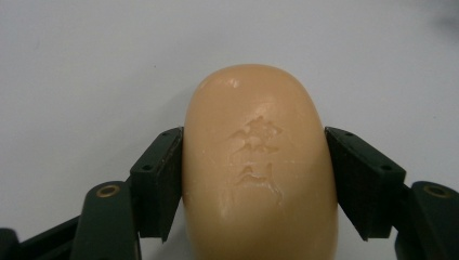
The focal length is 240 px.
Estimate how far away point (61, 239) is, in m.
0.061
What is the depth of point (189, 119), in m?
0.091
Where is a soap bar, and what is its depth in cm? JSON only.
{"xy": [260, 204], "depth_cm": 7.1}
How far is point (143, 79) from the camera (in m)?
0.144
